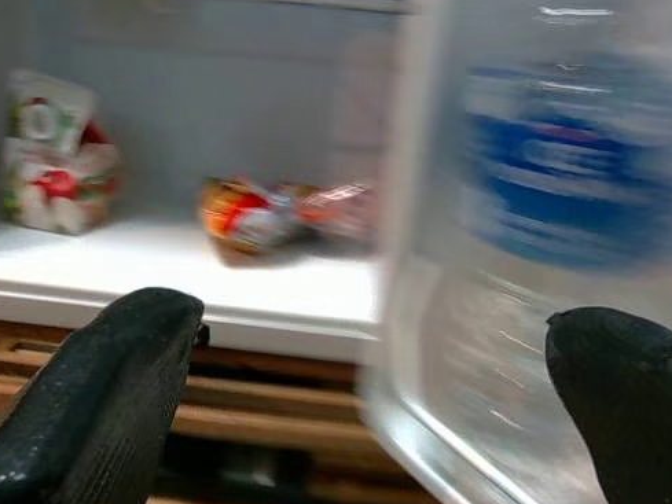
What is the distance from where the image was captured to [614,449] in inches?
3.19

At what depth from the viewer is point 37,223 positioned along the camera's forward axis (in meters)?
0.428

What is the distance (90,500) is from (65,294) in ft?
1.136

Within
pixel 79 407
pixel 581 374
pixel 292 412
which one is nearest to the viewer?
pixel 79 407

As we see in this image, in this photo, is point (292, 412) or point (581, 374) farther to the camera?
point (292, 412)

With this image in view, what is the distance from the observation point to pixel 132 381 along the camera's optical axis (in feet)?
0.228

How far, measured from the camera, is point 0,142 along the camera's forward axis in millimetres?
455

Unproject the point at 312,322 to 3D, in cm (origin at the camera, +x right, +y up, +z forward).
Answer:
(-1.5, -4.6, 36.2)

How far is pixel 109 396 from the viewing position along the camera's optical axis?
0.210 ft

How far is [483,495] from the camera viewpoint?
0.193m

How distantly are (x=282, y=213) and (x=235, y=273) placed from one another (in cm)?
5.6

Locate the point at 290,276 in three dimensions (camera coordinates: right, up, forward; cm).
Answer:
(-3.2, -1.8, 39.5)

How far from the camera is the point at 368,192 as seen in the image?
42.3 centimetres

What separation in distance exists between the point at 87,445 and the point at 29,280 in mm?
356

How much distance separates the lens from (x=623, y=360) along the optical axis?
0.079m

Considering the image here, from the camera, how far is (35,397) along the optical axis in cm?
6.2

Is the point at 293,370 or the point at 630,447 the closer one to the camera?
the point at 630,447

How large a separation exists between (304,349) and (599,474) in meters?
0.288

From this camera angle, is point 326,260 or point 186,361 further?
point 326,260

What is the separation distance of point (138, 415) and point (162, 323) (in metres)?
0.015

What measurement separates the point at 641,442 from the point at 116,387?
69 millimetres

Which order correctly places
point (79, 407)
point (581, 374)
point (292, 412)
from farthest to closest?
point (292, 412) → point (581, 374) → point (79, 407)

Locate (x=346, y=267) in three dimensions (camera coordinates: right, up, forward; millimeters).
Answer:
(8, -12, 414)
